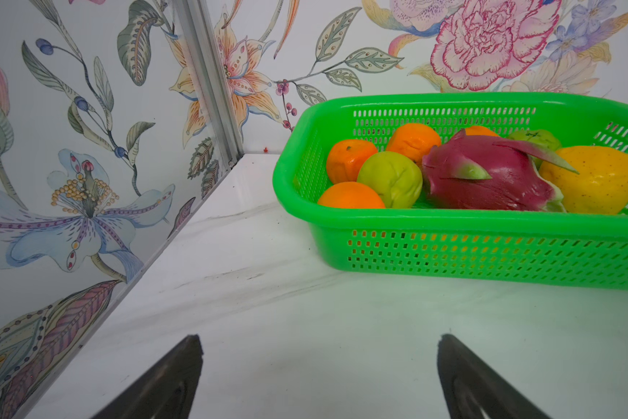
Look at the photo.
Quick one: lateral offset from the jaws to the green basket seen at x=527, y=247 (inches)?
6.1 inches right

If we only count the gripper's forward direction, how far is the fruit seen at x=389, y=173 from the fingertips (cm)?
18.9 centimeters

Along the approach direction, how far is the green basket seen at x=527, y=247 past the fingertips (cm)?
8.6 centimeters

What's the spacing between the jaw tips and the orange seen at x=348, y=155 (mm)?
265 millimeters

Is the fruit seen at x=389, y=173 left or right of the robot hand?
right

